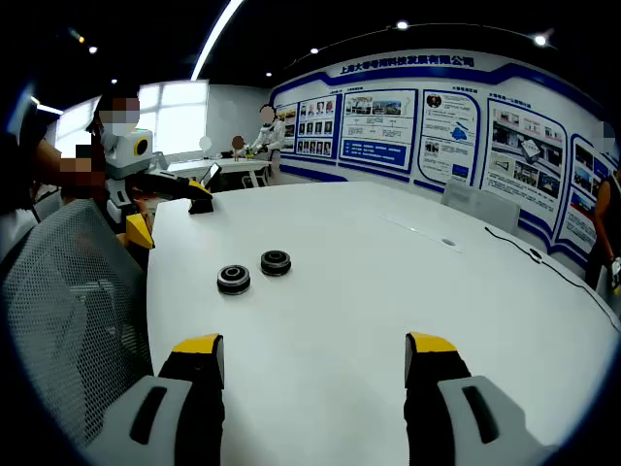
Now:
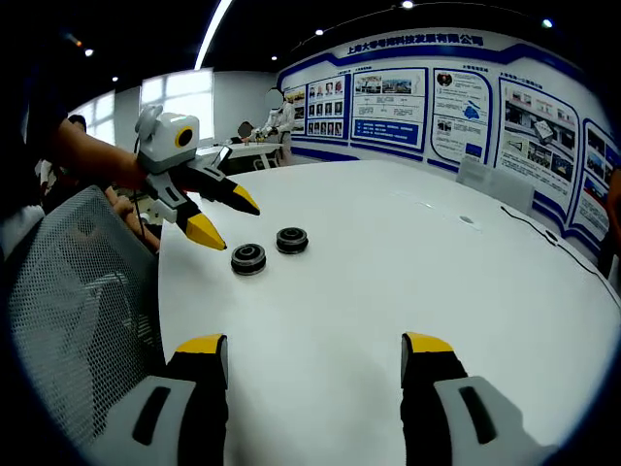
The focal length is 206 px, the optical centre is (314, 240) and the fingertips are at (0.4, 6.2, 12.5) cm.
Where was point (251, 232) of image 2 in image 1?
[236, 252]
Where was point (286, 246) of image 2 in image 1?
[270, 268]
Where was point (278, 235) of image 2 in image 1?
[263, 257]
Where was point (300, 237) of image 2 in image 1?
[283, 260]
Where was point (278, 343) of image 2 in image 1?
[262, 360]
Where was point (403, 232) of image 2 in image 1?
[384, 256]
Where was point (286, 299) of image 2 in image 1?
[269, 319]
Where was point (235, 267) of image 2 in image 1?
[220, 287]
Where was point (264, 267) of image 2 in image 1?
[249, 288]
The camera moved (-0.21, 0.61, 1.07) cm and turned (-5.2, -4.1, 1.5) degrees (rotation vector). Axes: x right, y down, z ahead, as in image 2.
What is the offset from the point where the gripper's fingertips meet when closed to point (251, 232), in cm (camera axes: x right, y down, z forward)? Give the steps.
Same point in image 1: (236, 252)
Lens distortion: small
Corrected for the turn = (236, 252) rotated by (5.2, 4.1, -1.5) degrees = (253, 235)
Parallax in y = 235 − 232 = 3 px, too small to triangulate
Depth ≈ 32.1 cm
Right of the camera ≈ -10.1 cm
Down from the camera ≈ -1.2 cm
From the fingertips = (right, down, depth) − fingertips = (-10.1, -1.2, 32.1) − (0.4, 6.2, 12.5) = (-10.5, -7.4, 19.6) cm
Between the fingers? no
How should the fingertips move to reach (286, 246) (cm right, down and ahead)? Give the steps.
Same point in image 1: (270, 268)
Lens distortion: small
Corrected for the turn = (270, 268) rotated by (5.2, 4.1, -1.5) degrees = (286, 250)
Parallax in y = 250 − 246 = 4 px, too small to triangulate
Depth ≈ 26.5 cm
Right of the camera = (x − centre x) × depth / focal length = (286 − 314) × 26.5 / 206 = -3.6 cm
Down from the camera = (y − centre y) × depth / focal length = (246 − 240) × 26.5 / 206 = 0.8 cm
From the fingertips = (right, down, depth) − fingertips = (-3.6, 0.8, 26.5) − (0.4, 6.2, 12.5) = (-4.0, -5.4, 14.0) cm
Between the fingers? no
